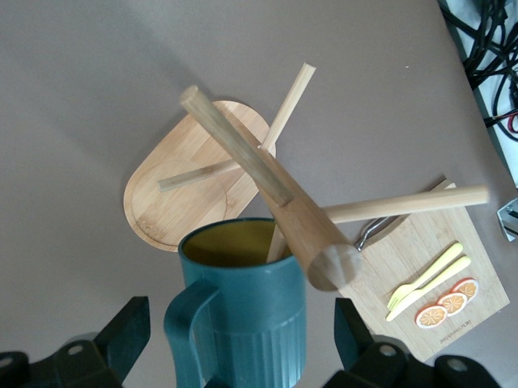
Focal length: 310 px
Query: Are the gripper and the cup at pixel (241,303) aligned to within 2 centimetres?
Result: Yes.
